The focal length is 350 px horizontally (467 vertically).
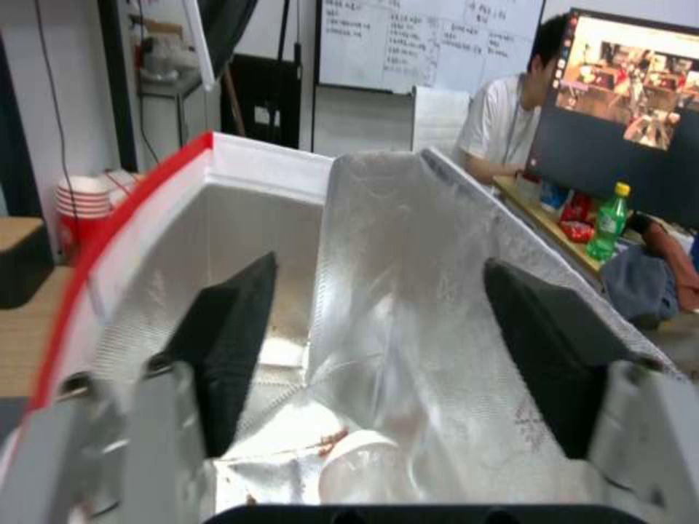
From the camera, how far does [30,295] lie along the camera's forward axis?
1.893 ft

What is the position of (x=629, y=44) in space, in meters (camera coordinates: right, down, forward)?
(0.776, -0.458, 0.987)

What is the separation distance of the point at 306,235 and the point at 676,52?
1.212 m

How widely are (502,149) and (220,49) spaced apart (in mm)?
1164

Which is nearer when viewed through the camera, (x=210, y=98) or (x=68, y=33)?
(x=68, y=33)

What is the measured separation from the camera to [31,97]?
2.458 ft

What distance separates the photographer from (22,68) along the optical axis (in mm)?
713

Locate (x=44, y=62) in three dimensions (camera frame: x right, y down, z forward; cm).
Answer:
(-68.0, -33.1, 77.6)

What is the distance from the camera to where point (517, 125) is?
1516 mm

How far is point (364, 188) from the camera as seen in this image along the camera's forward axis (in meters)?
0.326

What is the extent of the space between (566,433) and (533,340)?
0.018m

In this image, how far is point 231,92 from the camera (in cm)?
234.2

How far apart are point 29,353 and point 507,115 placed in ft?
5.271

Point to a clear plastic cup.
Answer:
(363, 466)

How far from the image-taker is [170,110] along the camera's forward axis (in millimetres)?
1537

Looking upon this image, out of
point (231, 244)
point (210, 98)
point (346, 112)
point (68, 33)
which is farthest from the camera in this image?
point (346, 112)

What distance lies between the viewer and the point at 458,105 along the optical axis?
6.149 ft

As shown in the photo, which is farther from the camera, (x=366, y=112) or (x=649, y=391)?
(x=366, y=112)
